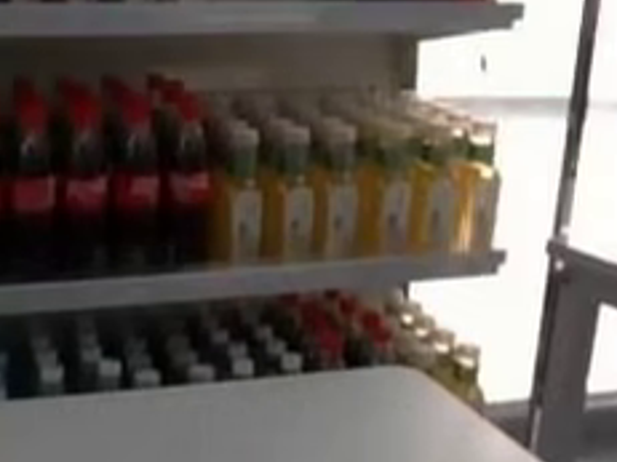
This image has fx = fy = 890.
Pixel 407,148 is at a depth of 131.6 cm.
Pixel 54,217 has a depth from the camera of 115.6 cm.
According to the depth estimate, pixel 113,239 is 118.8 cm from the camera.
